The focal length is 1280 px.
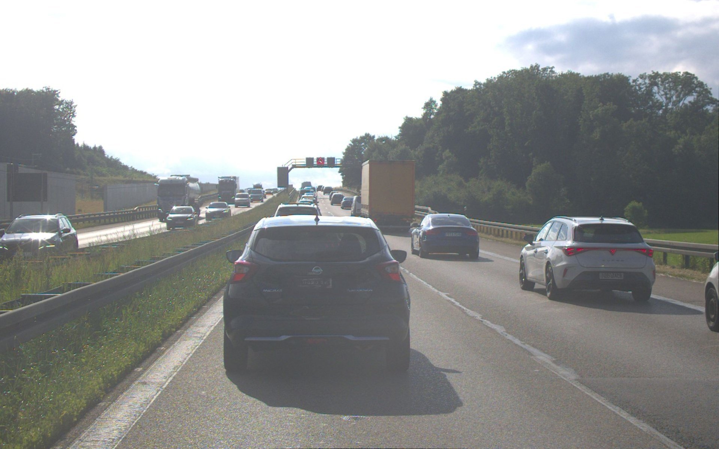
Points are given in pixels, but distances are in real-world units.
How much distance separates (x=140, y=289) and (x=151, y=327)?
2374mm

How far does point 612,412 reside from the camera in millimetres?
9782

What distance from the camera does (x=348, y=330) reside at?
11.3 meters

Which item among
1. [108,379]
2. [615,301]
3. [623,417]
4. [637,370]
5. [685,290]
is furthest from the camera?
[685,290]

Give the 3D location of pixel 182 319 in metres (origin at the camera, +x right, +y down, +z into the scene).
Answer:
(-2.25, 1.27, 16.51)

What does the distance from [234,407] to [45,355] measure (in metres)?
1.83

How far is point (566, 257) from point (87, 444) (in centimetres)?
1438

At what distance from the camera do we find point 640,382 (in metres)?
11.5

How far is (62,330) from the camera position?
1151 cm

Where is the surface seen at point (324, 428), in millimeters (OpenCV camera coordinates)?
(-234, 1465, 9084)

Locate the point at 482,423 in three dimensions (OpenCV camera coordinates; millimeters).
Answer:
(909, 1462, 9261)

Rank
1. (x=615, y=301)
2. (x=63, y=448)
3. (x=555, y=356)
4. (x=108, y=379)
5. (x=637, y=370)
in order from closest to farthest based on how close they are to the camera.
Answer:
(x=63, y=448), (x=108, y=379), (x=637, y=370), (x=555, y=356), (x=615, y=301)

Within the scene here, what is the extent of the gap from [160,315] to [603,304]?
27.8 feet

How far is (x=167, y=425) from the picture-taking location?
916 cm

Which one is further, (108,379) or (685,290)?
(685,290)

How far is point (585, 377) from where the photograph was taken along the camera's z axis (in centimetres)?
1201

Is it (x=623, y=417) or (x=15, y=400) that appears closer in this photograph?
(x=15, y=400)

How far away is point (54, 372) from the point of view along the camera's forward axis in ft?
33.8

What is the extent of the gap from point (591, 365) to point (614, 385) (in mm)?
1562

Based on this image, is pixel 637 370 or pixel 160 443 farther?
pixel 637 370

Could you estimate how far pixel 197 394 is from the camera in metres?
10.6

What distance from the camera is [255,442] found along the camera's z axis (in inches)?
335

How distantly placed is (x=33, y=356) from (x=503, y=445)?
12.6 feet
